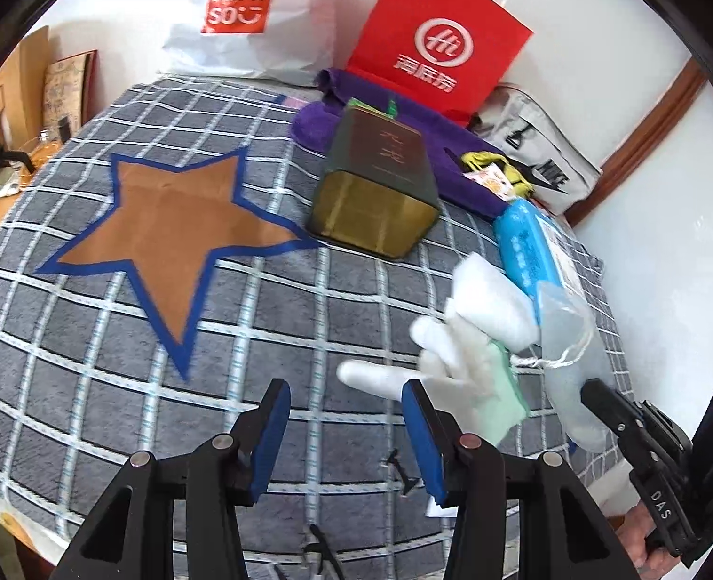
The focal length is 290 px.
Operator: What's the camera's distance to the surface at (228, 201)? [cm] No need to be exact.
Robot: 19 cm
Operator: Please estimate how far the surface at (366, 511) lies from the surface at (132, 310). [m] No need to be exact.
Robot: 0.17 m
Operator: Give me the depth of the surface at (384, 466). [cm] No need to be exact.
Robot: 14 cm
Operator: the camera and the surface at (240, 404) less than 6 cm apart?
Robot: No
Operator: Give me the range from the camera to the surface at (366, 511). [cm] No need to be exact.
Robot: 12 cm
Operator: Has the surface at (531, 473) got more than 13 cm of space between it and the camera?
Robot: No
